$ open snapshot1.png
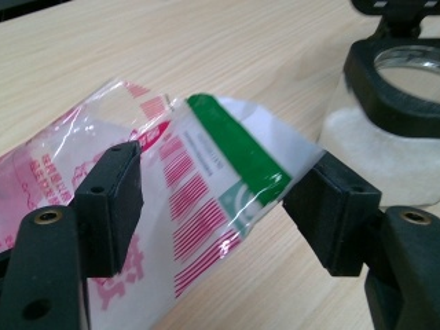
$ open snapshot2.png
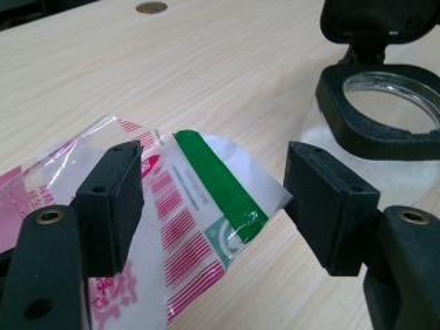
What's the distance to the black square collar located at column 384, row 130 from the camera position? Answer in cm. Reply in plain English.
Close to 16 cm.
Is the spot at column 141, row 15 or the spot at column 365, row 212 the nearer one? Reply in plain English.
Going with the spot at column 365, row 212.
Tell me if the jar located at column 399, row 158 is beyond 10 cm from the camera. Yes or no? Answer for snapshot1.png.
Yes.
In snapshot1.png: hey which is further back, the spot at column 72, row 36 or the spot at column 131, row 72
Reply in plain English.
The spot at column 72, row 36 is further.
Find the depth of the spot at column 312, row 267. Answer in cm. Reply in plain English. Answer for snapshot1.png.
The camera is 18 cm from the spot at column 312, row 267.
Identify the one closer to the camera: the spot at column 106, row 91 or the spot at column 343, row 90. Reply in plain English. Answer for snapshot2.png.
The spot at column 343, row 90.
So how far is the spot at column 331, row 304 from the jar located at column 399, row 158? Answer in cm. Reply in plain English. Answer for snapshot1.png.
Roughly 9 cm.
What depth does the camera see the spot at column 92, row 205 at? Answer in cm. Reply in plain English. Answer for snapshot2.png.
7 cm, roughly.
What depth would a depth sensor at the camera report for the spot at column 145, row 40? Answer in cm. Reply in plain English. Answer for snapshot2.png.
Around 39 cm.
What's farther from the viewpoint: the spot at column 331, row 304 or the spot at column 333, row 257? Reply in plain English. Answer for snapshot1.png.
The spot at column 331, row 304.
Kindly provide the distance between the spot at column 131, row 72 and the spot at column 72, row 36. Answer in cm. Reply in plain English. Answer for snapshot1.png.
Just about 12 cm.
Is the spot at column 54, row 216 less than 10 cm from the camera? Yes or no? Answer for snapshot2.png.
Yes.
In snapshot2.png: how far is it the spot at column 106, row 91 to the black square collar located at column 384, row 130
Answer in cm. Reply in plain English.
It comes to 26 cm.
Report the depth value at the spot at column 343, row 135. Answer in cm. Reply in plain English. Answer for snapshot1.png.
The camera is 19 cm from the spot at column 343, row 135.
